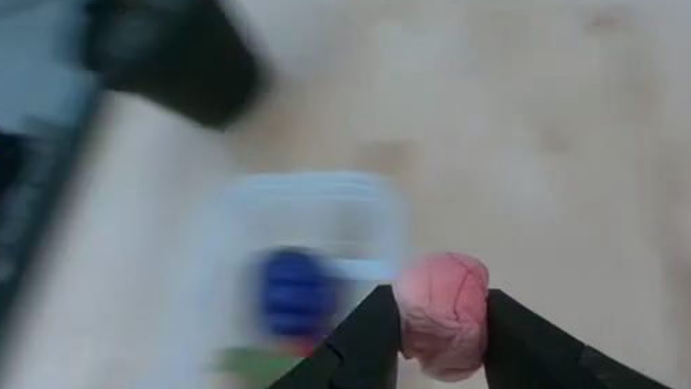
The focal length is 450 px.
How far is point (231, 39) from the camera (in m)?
0.323
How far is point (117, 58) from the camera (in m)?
0.286
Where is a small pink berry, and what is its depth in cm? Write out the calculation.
Pixel: (443, 317)
Edge pixels: (440, 253), (440, 380)
Apparent size = 380 - 253 = 127 px
True size: about 2.8 cm
Depth = focal length * true size / apparent size = 450 * 2.8 / 127 = 9.9 cm
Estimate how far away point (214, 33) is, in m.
0.308
